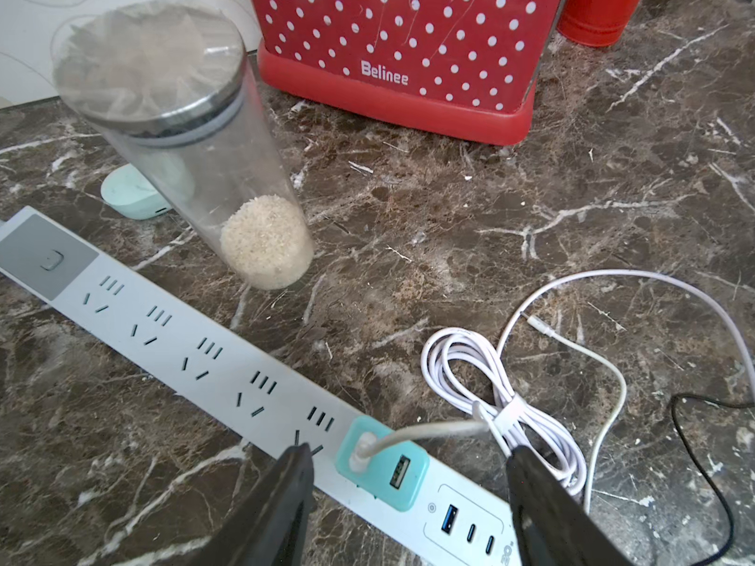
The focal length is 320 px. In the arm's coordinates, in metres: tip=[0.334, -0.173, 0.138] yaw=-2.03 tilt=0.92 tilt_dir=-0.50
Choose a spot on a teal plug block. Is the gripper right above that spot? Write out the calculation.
Teal plug block: at (384, 475)
Where the gripper would land: (401, 456)
Gap right in the picture ≈ -0.008 m
Gap up in the picture ≈ -0.007 m
Picture right, in the arm's axes = (cos(yaw), sin(yaw)) = (cos(-2.03), sin(-2.03)) = (-0.443, -0.896)
Picture up, in the arm's axes = (-sin(yaw), cos(yaw)) = (0.896, -0.443)
Move = gap right × picture right + gap up × picture up = -0.008 × (-0.443, -0.896) + (-0.007) × (0.896, -0.443) = (-0.003, 0.010) m
Goal = tip + move = (0.334, -0.173) + (-0.003, 0.010) = (0.331, -0.163) m
Length of the move = √((-0.003)² + 0.010²) = 0.010 m
Lined up (within 0.02 m)? 0.010 < 0.02, so yes
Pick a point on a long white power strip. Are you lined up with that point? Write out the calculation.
Long white power strip: at (193, 343)
Where the gripper would land: (401, 456)
Gap right in the picture ≈ -0.133 m
Gap up in the picture ≈ 0.059 m
Picture right, in the arm's axes = (cos(yaw), sin(yaw)) = (cos(-2.03), sin(-2.03)) = (-0.443, -0.896)
Picture up, in the arm's axes = (-sin(yaw), cos(yaw)) = (0.896, -0.443)
Move = gap right × picture right + gap up × picture up = -0.133 × (-0.443, -0.896) + 0.059 × (0.896, -0.443) = (0.112, 0.093) m
Goal = tip + move = (0.334, -0.173) + (0.112, 0.093) = (0.446, -0.080) m
Length of the move = √(0.112² + 0.093²) = 0.146 m
Lined up (within 0.02 m)? 0.146 ≥ 0.02, so no
